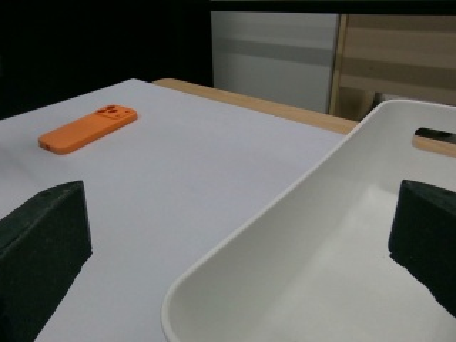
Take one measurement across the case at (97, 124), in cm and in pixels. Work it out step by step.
Real size: about 15.6 cm
Edge pixels: (44, 149), (132, 109)
Size in the image = sqrt((132 - 44)^2 + (149 - 109)^2) = 97 px
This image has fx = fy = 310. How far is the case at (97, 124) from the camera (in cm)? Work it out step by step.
Distance from the camera = focal length * real size / size in the image = 310 * 15.6 / 97 = 49.9 cm
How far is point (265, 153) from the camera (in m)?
0.398
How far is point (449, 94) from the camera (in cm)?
117.3
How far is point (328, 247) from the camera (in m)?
0.253
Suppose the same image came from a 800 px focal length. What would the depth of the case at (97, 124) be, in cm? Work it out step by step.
Distance from the camera = focal length * real size / size in the image = 800 * 15.6 / 97 = 128.7 cm
